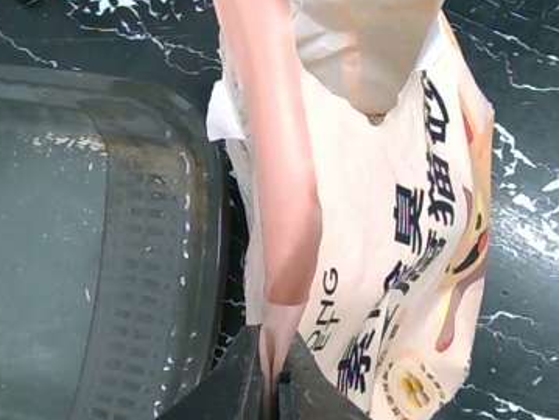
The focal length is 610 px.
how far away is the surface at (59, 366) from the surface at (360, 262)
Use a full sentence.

In the real scene, the surface at (360, 262) and the surface at (59, 366) are separated by 0.332 m, point to point.

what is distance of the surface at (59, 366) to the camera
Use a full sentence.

The camera is separated from the surface at (59, 366) by 0.431 m.

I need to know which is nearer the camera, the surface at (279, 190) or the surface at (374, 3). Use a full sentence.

Measured from the camera, the closer of the surface at (279, 190) and the surface at (374, 3) is the surface at (279, 190).

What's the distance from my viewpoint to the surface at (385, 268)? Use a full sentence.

Relative to the camera, the surface at (385, 268) sits at a depth of 0.186 m.

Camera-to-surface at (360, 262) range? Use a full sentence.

In this image, the depth of the surface at (360, 262) is roughly 0.172 m.

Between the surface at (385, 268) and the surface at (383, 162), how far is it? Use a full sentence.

distance from the surface at (383, 162) to the surface at (385, 268) is roughly 0.032 m

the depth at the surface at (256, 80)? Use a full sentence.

The camera is separated from the surface at (256, 80) by 0.108 m.

